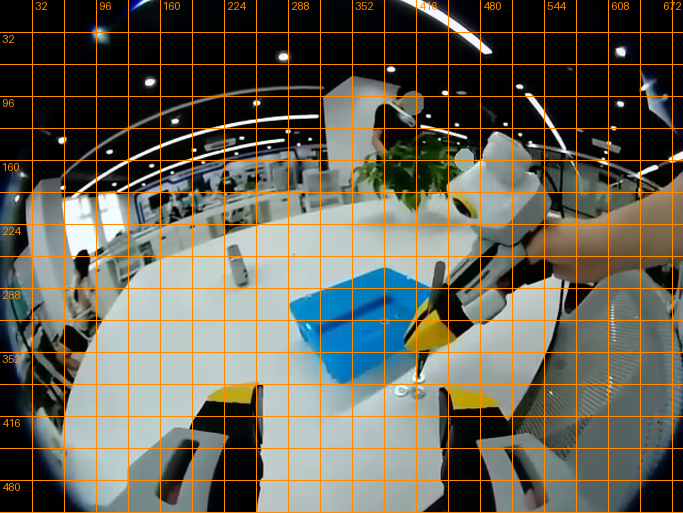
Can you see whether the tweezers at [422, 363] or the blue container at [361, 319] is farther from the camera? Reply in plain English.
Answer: The blue container, it's more distant.
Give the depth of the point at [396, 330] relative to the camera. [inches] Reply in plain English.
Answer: 9.6 inches or so.
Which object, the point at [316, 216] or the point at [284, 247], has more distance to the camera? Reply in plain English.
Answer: The point at [316, 216] is further away.
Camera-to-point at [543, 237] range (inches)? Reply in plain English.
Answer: Around 4.8 inches.
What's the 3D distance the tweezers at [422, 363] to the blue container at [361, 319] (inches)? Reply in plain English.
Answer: About 5.1 inches.
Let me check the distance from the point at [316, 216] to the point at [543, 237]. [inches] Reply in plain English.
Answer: I'd say 39.7 inches.
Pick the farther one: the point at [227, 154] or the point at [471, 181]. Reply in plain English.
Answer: The farther one is the point at [227, 154].
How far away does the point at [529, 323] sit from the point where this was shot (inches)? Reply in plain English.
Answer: Depth: 10.6 inches.
